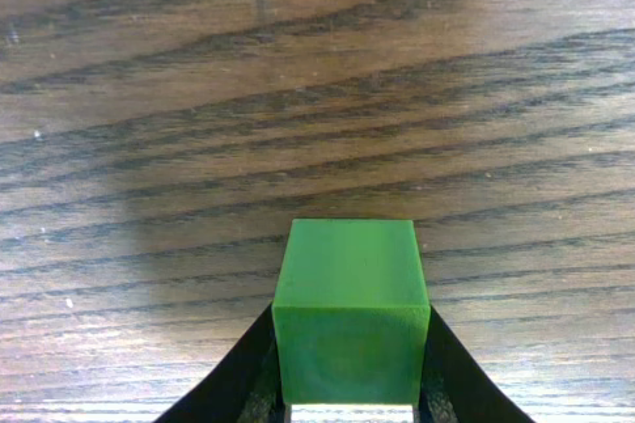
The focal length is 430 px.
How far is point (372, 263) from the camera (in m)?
0.08
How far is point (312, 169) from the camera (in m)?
0.09
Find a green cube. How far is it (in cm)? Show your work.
Location: (351, 311)
Opposite edges: (272, 312), (430, 312)
Apparent size = 430 - 272 = 158 px
Actual size ≈ 2.7 cm
Depth = focal length · actual size / apparent size = 430 · 2.7 / 158 = 7.3 cm
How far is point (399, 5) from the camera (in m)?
0.07
